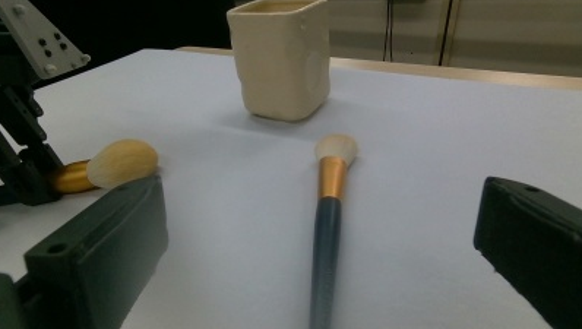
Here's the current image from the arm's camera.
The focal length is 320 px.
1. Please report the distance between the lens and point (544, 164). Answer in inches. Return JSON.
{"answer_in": 9.5}
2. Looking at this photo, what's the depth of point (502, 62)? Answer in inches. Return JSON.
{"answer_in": 50.8}
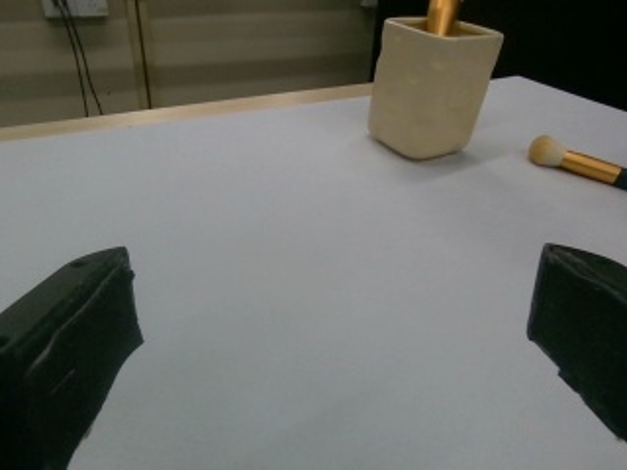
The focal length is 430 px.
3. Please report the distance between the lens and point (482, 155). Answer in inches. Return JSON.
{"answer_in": 16.7}
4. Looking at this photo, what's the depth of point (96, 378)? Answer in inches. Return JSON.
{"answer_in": 2.9}
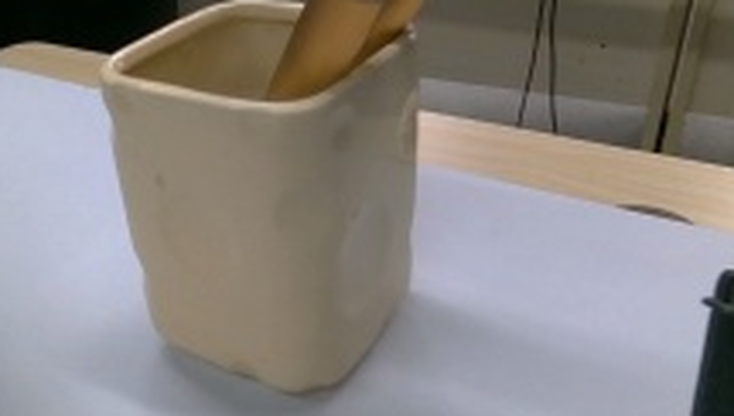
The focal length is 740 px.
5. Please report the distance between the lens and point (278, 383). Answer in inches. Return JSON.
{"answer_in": 9.7}
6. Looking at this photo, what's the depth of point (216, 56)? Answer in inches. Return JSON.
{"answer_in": 10.5}
